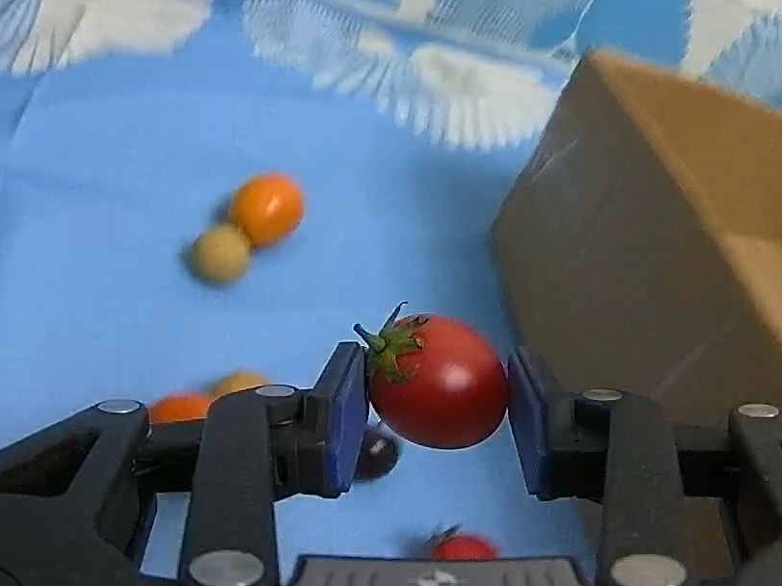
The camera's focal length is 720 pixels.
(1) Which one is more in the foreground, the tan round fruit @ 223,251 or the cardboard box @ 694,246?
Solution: cardboard box
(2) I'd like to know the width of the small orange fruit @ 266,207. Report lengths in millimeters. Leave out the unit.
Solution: 36
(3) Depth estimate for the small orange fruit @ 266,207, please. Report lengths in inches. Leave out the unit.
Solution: 13.9
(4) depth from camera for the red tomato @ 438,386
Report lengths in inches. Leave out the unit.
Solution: 5.7
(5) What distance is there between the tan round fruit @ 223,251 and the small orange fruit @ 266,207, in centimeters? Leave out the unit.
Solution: 3.5
